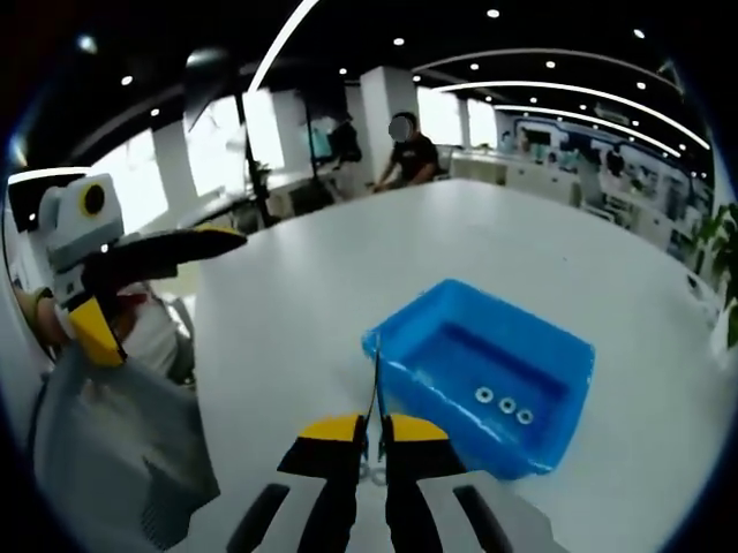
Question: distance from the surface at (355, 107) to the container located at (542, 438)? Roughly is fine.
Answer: About 474 cm apart.

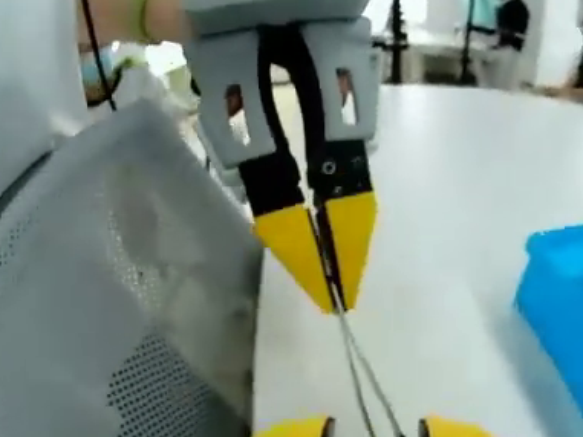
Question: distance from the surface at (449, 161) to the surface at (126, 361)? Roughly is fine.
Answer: About 38 cm apart.

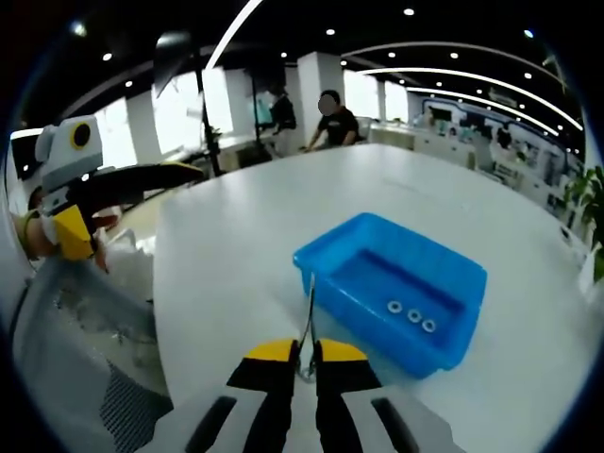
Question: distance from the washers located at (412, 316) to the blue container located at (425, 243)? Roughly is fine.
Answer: About 8 cm apart.

